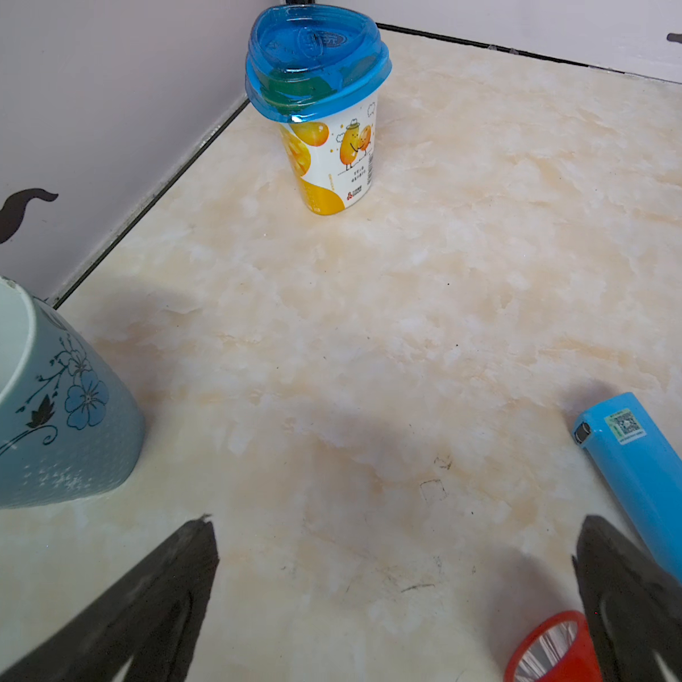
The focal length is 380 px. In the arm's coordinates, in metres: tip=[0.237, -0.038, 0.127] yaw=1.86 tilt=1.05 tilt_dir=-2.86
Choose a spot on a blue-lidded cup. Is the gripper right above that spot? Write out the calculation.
Blue-lidded cup: at (318, 65)
Where the gripper would land: (386, 570)
Gap right in the image ≈ -0.041 m
Gap up in the image ≈ 0.242 m
Image right, in the arm's axes = (cos(yaw), sin(yaw)) = (cos(1.86), sin(1.86)) = (-0.285, 0.958)
Image up, in the arm's axes = (-sin(yaw), cos(yaw)) = (-0.958, -0.285)
Move = gap right × image right + gap up × image up = -0.041 × (-0.285, 0.958) + 0.242 × (-0.958, -0.285) = (-0.220, -0.108) m
New position = tip + move = (0.237, -0.038) + (-0.220, -0.108) = (0.017, -0.146) m
Length of the move = √((-0.220)² + (-0.108)²) = 0.245 m
Lined up (within 0.02 m)? 0.245 ≥ 0.02, so no
